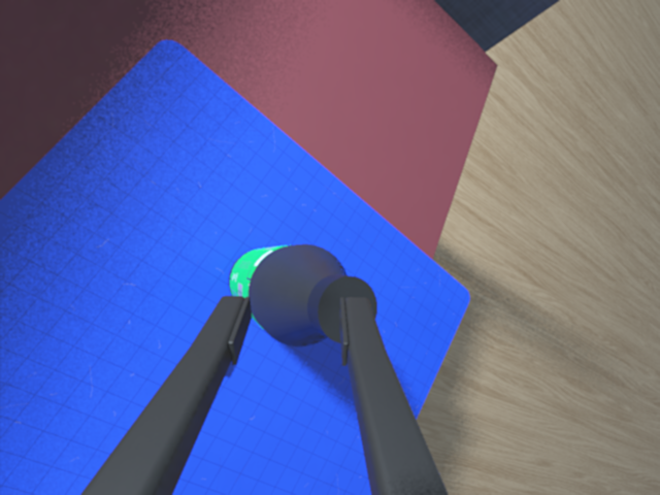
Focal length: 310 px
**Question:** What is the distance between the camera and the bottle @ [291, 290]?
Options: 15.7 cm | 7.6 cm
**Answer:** 15.7 cm

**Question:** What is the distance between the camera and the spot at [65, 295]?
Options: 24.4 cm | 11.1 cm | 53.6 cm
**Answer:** 24.4 cm

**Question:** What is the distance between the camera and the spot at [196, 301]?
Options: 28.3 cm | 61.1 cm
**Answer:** 28.3 cm

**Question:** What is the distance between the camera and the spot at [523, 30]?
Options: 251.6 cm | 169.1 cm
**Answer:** 169.1 cm

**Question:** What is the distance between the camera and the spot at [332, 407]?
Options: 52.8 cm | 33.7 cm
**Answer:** 33.7 cm

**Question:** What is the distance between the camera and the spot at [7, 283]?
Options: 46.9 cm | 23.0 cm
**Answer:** 23.0 cm

